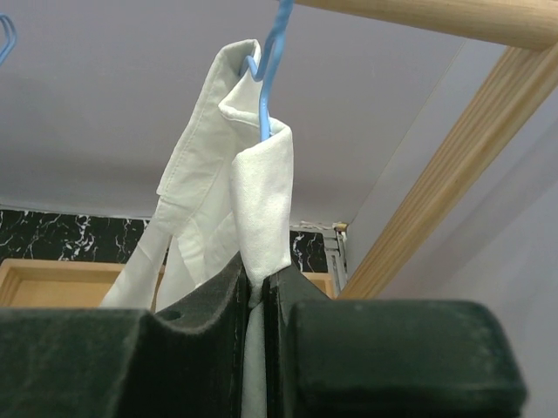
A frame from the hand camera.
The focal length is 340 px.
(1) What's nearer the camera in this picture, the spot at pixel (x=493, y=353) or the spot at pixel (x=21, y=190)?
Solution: spot at pixel (x=493, y=353)
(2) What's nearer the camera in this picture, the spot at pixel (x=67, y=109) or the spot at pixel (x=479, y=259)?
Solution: spot at pixel (x=479, y=259)
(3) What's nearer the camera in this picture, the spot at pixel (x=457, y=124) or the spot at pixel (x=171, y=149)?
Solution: spot at pixel (x=457, y=124)
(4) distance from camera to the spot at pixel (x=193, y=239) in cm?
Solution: 22.1
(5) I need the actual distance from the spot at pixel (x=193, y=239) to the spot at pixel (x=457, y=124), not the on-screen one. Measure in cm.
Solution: 24.2
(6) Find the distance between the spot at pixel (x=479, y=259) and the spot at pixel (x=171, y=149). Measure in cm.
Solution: 51.5
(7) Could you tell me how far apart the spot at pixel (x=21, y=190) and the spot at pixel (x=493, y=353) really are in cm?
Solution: 82.7
